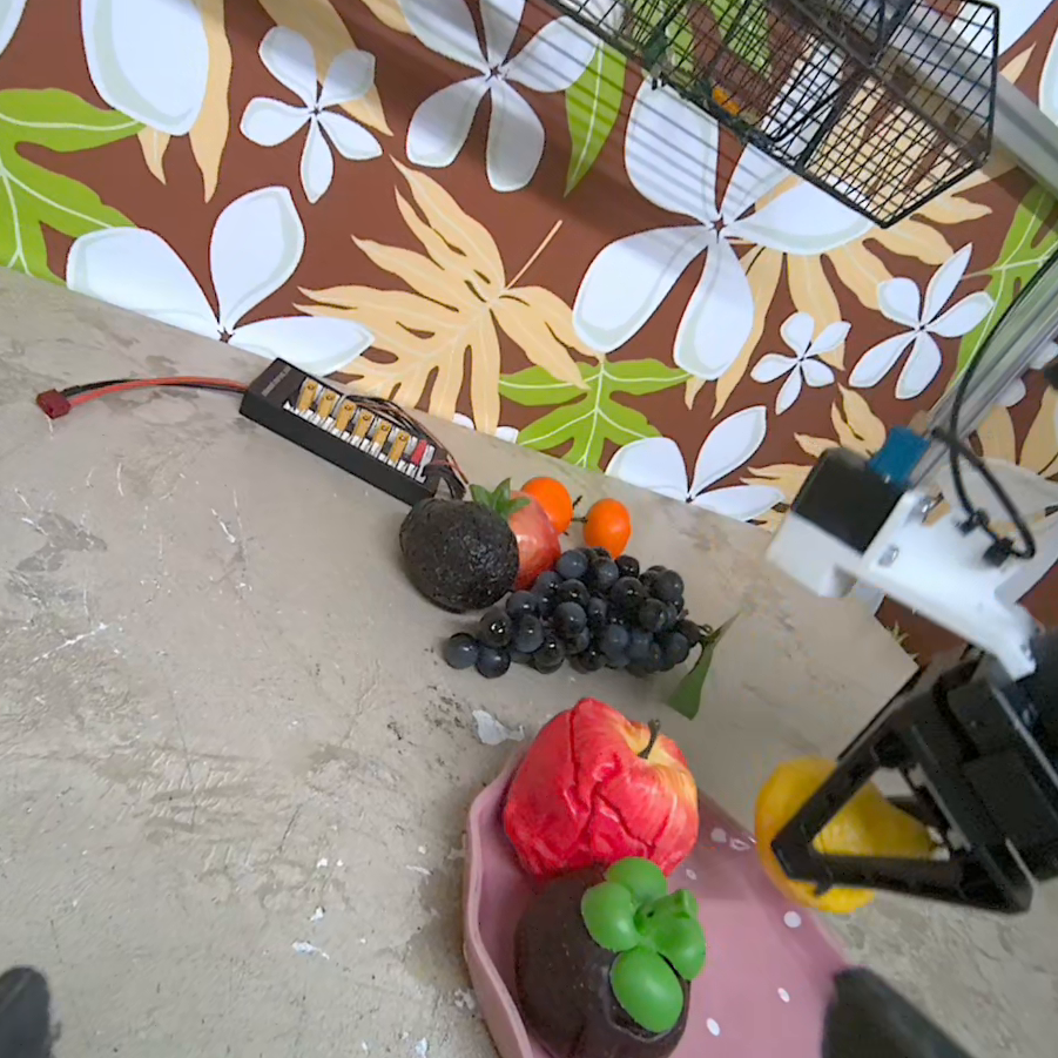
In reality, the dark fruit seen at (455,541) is 0.066 m wide.
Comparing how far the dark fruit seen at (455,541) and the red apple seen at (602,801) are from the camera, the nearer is the red apple.
